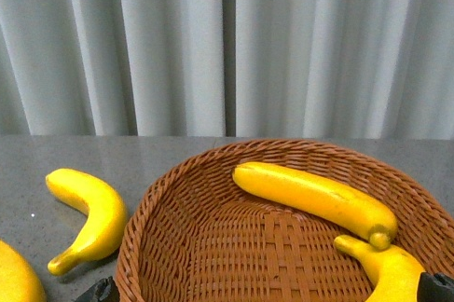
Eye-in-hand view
How far apart, point to point, are the short banana at (314,194) and the wicker basket at (231,276)? (Unit: centimetres) Leave out the unit. 12.2
What width must the gripper clear to close on the short banana at (314,194)? (Unit: centimetres) Leave out the unit. 4.0
Which one is deeper in the image, the wicker basket at (231,276) or the short banana at (314,194)? short banana
